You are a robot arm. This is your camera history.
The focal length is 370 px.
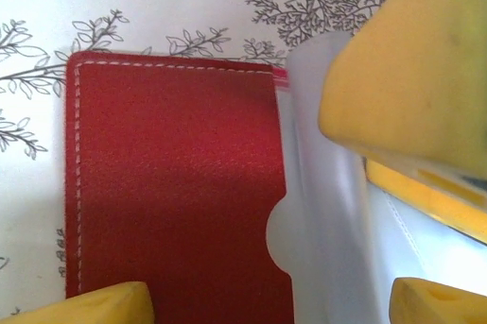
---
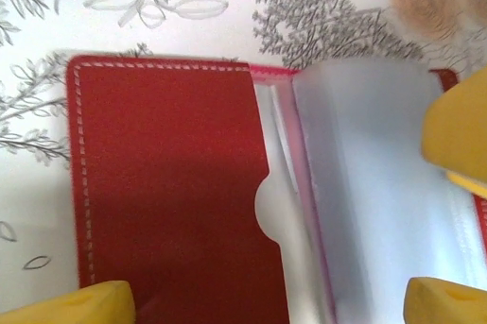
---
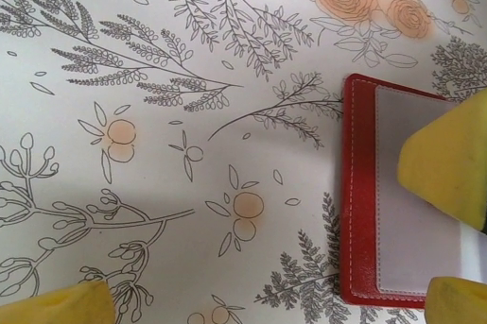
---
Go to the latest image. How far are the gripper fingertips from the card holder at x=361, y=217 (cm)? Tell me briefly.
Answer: The distance separating the card holder at x=361, y=217 from the fingertips is 8 centimeters.
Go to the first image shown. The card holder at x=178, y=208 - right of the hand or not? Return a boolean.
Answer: False
